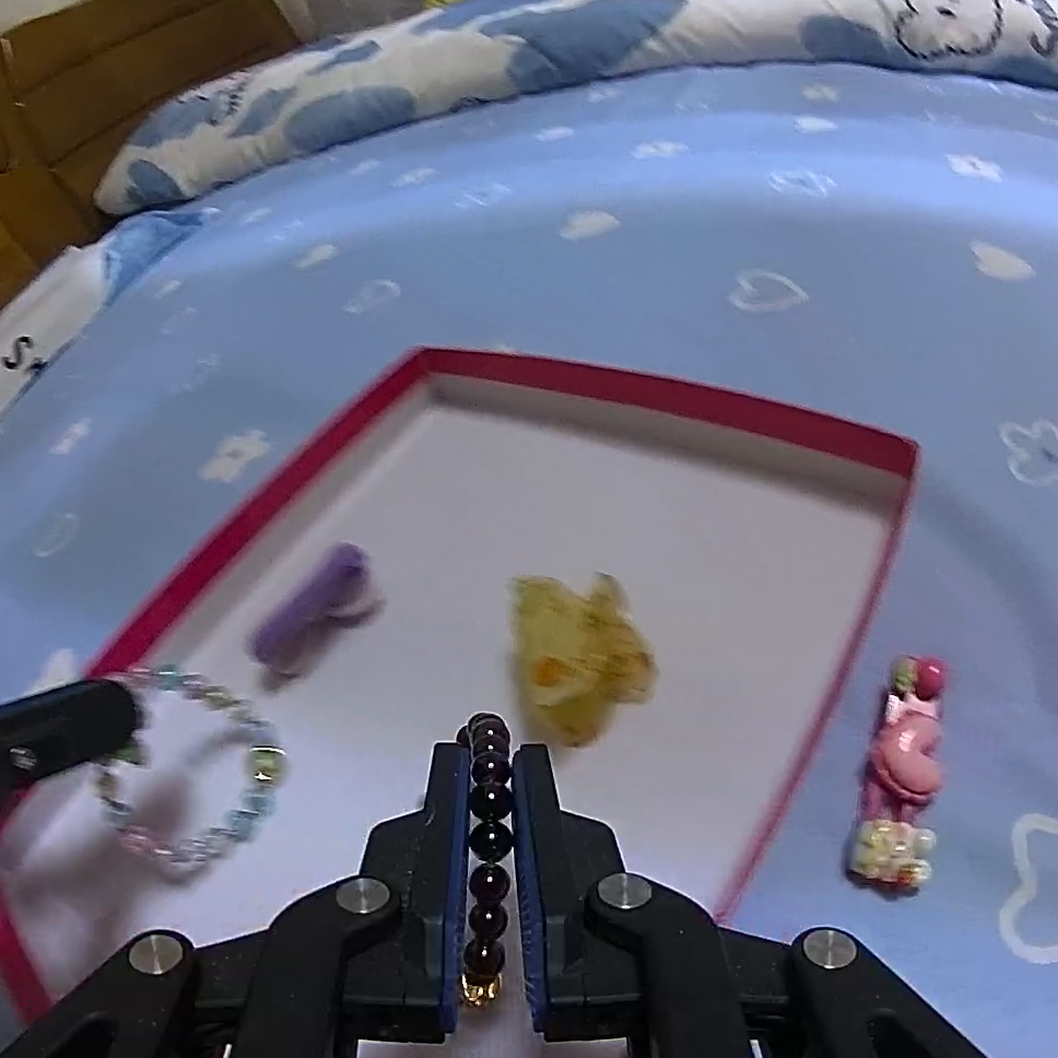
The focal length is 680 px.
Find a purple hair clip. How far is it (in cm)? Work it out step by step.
Location: (310, 611)
Opposite edges: (264, 668), (369, 564)
Span in the image = √((369 - 264)² + (668 - 564)²) = 148 px
Physical span ≈ 5.0 cm
Depth = focal length × physical span / span in the image = 680 × 5.0 / 148 = 23.0 cm
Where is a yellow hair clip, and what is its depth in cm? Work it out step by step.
Location: (584, 655)
Opposite edges: (582, 591), (586, 747)
Span in the image = √((586 - 582)² + (747 - 591)²) = 156 px
Physical span ≈ 4.1 cm
Depth = focal length × physical span / span in the image = 680 × 4.1 / 156 = 17.9 cm
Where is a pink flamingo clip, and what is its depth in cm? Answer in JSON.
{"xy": [906, 770], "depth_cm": 13.0}
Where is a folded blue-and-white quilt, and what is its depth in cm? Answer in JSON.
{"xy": [688, 26], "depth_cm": 55.5}
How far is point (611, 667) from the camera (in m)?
0.17
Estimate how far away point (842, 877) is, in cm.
12.9
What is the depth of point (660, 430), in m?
0.23
